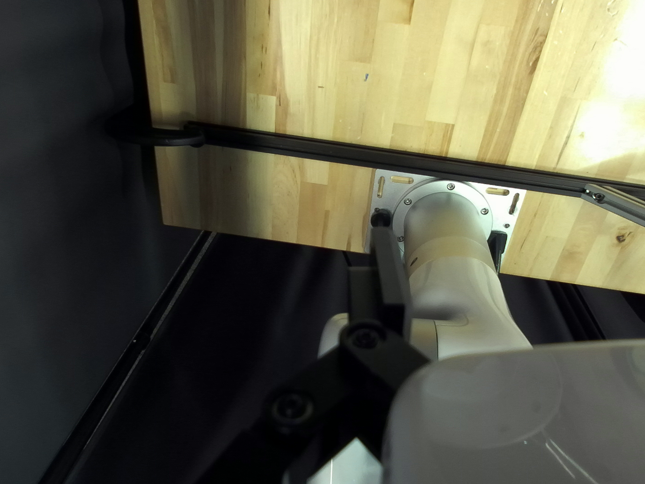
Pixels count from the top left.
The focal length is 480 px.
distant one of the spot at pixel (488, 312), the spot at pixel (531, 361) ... spot at pixel (488, 312)
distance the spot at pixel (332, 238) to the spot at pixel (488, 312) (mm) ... 312
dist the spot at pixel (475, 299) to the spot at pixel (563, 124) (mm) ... 273
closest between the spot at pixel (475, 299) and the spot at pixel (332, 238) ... spot at pixel (475, 299)
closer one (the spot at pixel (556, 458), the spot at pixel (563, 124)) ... spot at pixel (556, 458)
